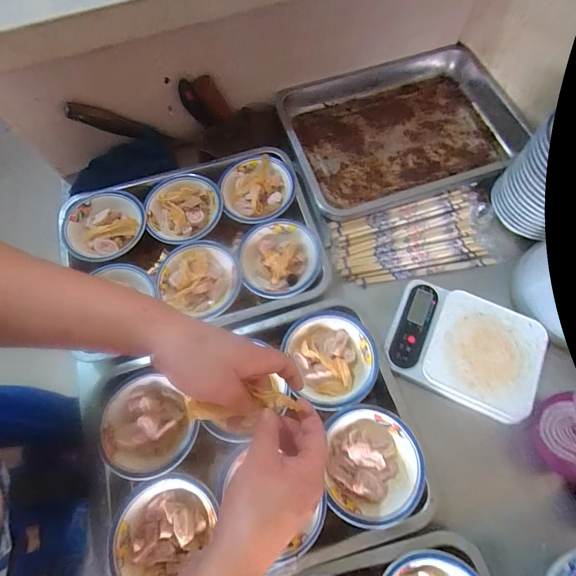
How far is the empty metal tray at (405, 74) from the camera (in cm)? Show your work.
Edges: (298, 165), (514, 102)
Actual size ≈ 40.5 cm
Size in the image = √((514 − 298)² + (165 − 102)²) = 225 px
Focal length ≈ 350 px
Depth = focal length × actual size ÷ size in the image = 350 × 40.5 ÷ 225 = 63.0 cm
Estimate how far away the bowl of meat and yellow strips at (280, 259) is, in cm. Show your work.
Edges: (238, 259), (322, 259)
Actual size ≈ 12.8 cm
Size in the image = 322 − 238 = 84 px
Depth = focal length × actual size ÷ size in the image = 350 × 12.8 ÷ 84 = 53.3 cm
